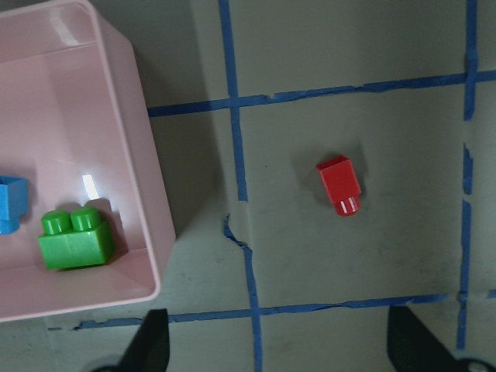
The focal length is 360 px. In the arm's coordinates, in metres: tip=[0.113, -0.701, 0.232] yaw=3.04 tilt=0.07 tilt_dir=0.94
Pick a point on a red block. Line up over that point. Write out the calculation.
Red block: pixel (343, 190)
Going straight down, the gripper lands at: (268, 207)
Gap right in the image ≈ 0.073 m
Gap up in the image ≈ 0.024 m
Image right, in the arm's axes = (cos(yaw), sin(yaw)) = (cos(3.04), sin(3.04)) = (-0.995, 0.101)
Image up, in the arm's axes = (-sin(yaw), cos(yaw)) = (-0.101, -0.995)
Move = gap right × image right + gap up × image up = 0.073 × (-0.995, 0.101) + 0.024 × (-0.101, -0.995) = (-0.075, -0.017) m
Target = tip + move = (0.113, -0.701) + (-0.075, -0.017) = (0.038, -0.718) m
Distance to move = √((-0.075)² + (-0.017)²) = 0.077 m
Already lined up (within 0.02 m)? 0.077 ≥ 0.02, so no
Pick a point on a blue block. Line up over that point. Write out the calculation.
Blue block: pixel (12, 186)
Going straight down, the gripper lands at: (268, 207)
Gap right in the image ≈ -0.261 m
Gap up in the image ≈ 0.030 m
Image right, in the arm's axes = (cos(yaw), sin(yaw)) = (cos(3.04), sin(3.04)) = (-0.995, 0.101)
Image up, in the arm's axes = (-sin(yaw), cos(yaw)) = (-0.101, -0.995)
Move = gap right × image right + gap up × image up = -0.261 × (-0.995, 0.101) + 0.030 × (-0.101, -0.995) = (0.257, -0.056) m
Target = tip + move = (0.113, -0.701) + (0.257, -0.056) = (0.370, -0.757) m
Distance to move = √(0.257² + (-0.056)²) = 0.263 m
Already lined up (within 0.02 m)? 0.263 ≥ 0.02, so no
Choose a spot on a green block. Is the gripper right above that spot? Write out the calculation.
Green block: pixel (76, 240)
Going straight down, the gripper lands at: (268, 207)
Gap right in the image ≈ -0.197 m
Gap up in the image ≈ -0.026 m
Image right, in the arm's axes = (cos(yaw), sin(yaw)) = (cos(3.04), sin(3.04)) = (-0.995, 0.101)
Image up, in the arm's axes = (-sin(yaw), cos(yaw)) = (-0.101, -0.995)
Move = gap right × image right + gap up × image up = -0.197 × (-0.995, 0.101) + (-0.026) × (-0.101, -0.995) = (0.199, 0.006) m
Target = tip + move = (0.113, -0.701) + (0.199, 0.006) = (0.312, -0.695) m
Distance to move = √(0.199² + 0.006²) = 0.199 m
Lined up (within 0.02 m)? 0.199 ≥ 0.02, so no
